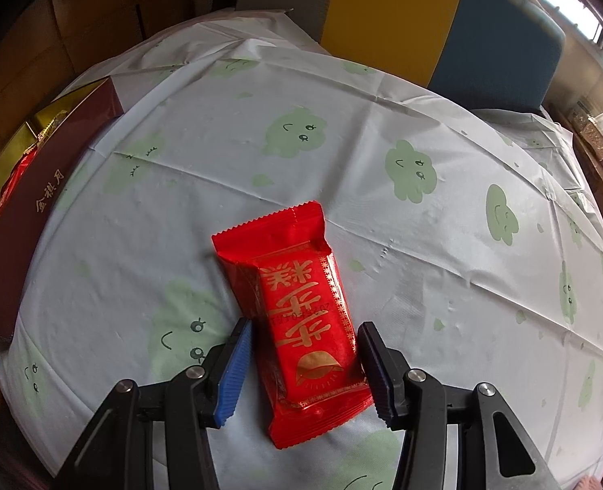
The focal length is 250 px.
Please report the distance between the lens and the spot at 395,383. [m]
0.067
What's the distance to the spot at 200,263 from the camera position (m)?
0.127
The spot at 460,109 — depth (m)?
0.234
How much distance separates the camera from the spot at 312,351 (m)?
0.096
